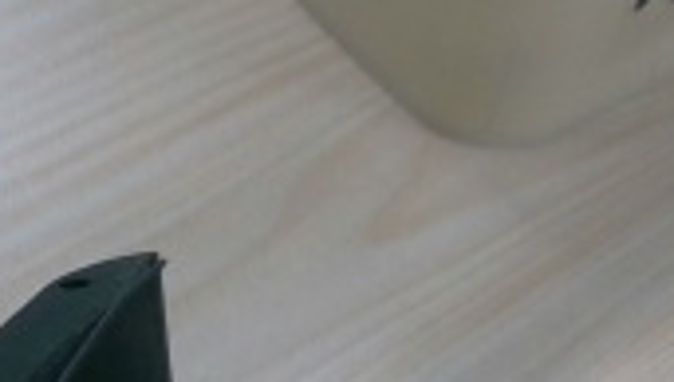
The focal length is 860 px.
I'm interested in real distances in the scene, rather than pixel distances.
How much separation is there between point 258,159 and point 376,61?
0.04 metres

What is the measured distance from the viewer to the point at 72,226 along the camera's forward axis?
193 mm

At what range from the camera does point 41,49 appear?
0.23 m

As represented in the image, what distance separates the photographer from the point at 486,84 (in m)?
0.20

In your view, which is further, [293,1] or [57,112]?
[293,1]

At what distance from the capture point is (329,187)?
20.4cm

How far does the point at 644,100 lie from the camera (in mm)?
229

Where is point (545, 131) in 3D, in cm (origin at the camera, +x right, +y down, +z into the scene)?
(5.3, -1.5, 21.2)

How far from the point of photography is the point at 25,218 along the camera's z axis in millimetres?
194

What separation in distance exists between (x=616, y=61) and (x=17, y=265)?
14.4cm

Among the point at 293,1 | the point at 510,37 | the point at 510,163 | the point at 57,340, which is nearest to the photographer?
the point at 57,340

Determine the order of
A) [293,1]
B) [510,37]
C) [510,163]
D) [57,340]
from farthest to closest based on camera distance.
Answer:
[293,1]
[510,163]
[510,37]
[57,340]

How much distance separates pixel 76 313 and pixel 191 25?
160mm

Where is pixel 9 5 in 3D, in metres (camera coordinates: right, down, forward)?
(-0.084, -0.048, 0.235)

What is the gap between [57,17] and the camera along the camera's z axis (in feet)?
0.77

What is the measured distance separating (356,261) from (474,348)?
0.03 metres

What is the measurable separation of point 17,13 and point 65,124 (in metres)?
0.04

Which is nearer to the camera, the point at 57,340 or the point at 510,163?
the point at 57,340

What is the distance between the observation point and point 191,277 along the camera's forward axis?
0.19m

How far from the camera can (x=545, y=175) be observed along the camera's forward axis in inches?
8.26

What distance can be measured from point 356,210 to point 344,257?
0.045ft

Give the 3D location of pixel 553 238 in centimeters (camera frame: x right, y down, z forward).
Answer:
(5.1, 1.1, 19.8)
